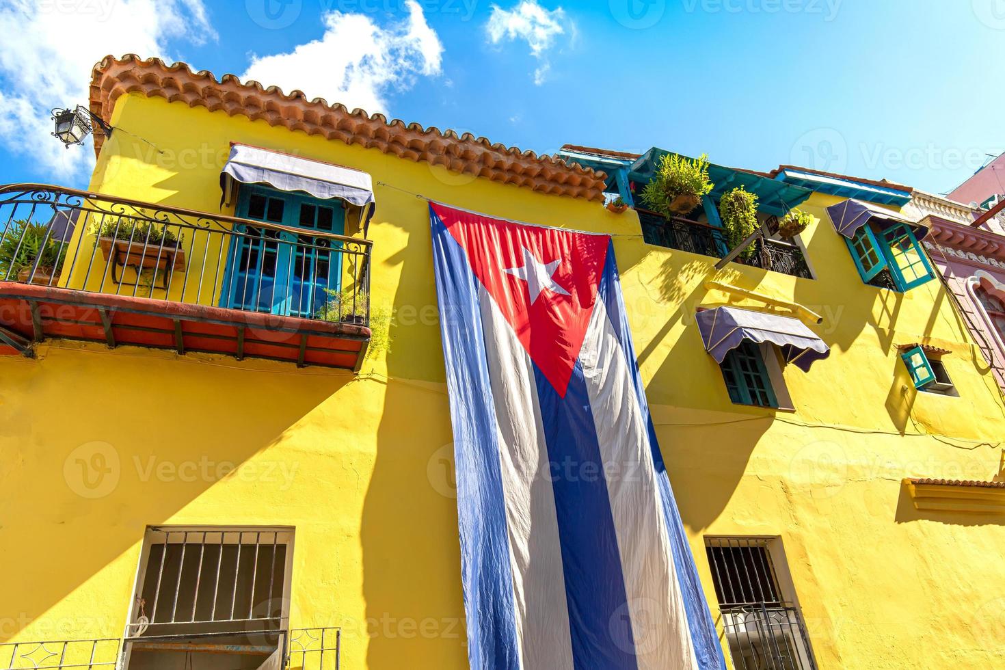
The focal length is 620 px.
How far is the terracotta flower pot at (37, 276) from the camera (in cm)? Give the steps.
Edge pixels: (18, 273), (58, 278)
Actual size: about 37.3 cm
Size in the image = sqrt((58 - 18)^2 + (278 - 273)^2) = 40 px
Distance from the camera = focal length * actual size / size in the image = 620 * 37.3 / 40 = 578.1 cm
